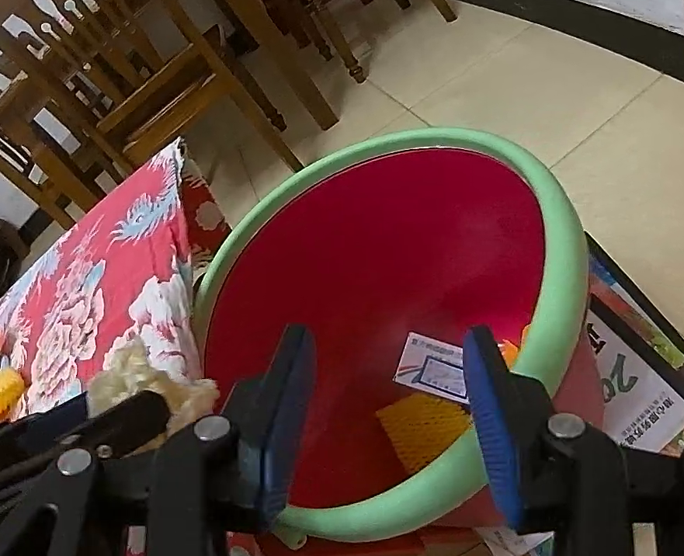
(1) Give the pixel coordinates of a cream paper.
Solution: <122, 376>
(2) Which has the larger depth value, the surface at <220, 11> or the surface at <119, 290>?
Solution: surface at <220, 11>
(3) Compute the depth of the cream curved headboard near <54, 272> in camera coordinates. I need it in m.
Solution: Cream curved headboard not found.
(4) Which of the surface at <246, 63> and the surface at <453, 147> is the camera farther from?
Solution: surface at <246, 63>
